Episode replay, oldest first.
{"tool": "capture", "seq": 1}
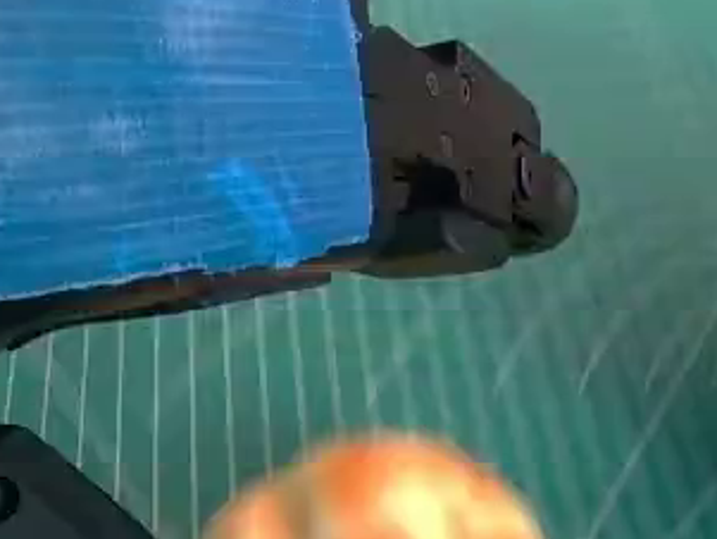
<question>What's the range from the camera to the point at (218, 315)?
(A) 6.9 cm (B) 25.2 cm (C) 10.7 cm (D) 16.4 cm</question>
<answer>B</answer>
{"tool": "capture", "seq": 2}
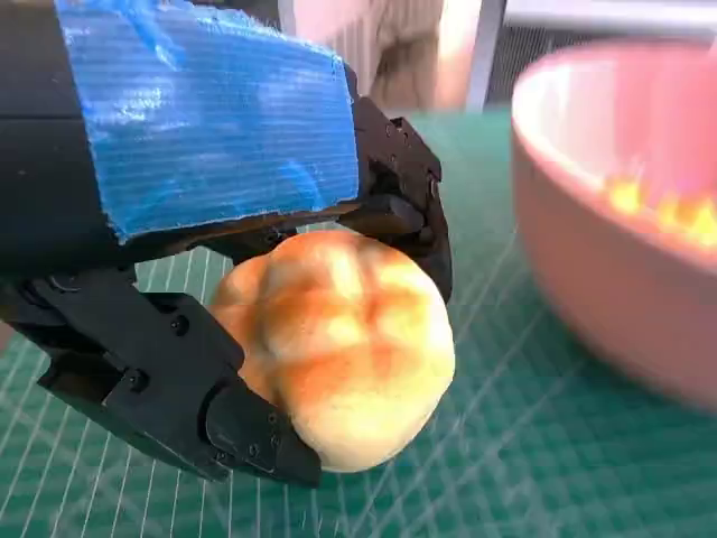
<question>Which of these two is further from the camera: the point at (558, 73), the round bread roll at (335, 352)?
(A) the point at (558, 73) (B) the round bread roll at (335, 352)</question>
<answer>A</answer>
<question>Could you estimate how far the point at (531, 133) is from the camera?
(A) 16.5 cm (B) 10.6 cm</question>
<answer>A</answer>
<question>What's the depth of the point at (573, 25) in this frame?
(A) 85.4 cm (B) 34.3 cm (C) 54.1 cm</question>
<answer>A</answer>
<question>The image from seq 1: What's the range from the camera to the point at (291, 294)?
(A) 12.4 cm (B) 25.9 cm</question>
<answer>B</answer>
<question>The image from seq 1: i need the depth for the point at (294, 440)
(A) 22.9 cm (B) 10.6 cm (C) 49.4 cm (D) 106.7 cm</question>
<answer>A</answer>
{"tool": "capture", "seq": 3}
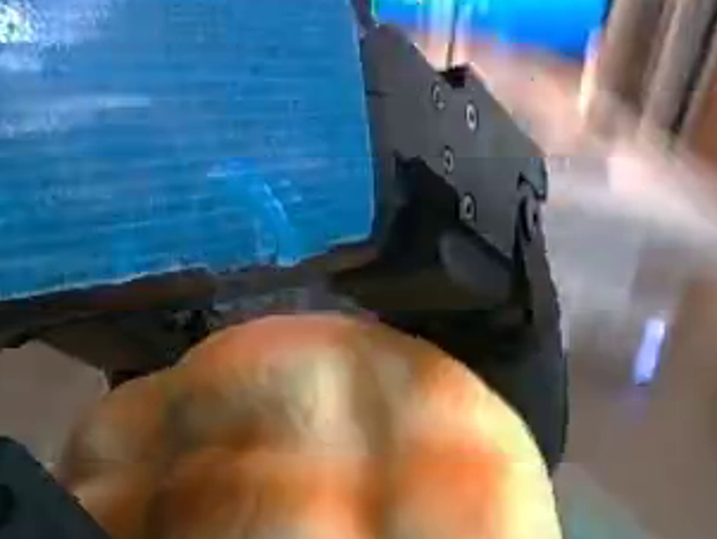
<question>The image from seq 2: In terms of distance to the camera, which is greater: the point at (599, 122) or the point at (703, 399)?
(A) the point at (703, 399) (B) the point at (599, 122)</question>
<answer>B</answer>
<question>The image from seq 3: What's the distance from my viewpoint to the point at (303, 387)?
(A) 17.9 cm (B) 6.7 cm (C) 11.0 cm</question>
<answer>C</answer>
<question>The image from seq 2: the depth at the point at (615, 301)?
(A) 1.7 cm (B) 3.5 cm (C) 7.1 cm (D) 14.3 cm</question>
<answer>D</answer>
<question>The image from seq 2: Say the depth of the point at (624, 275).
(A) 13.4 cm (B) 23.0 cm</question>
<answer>A</answer>
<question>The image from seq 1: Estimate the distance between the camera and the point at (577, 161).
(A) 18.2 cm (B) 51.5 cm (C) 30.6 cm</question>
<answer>C</answer>
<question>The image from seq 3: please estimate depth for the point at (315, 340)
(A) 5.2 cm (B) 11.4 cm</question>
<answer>B</answer>
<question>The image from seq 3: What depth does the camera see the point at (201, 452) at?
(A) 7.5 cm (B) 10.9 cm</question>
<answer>B</answer>
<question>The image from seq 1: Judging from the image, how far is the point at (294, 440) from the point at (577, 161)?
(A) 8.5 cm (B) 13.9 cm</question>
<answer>B</answer>
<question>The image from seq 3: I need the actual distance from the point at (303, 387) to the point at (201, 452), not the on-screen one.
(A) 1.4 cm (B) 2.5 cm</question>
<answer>A</answer>
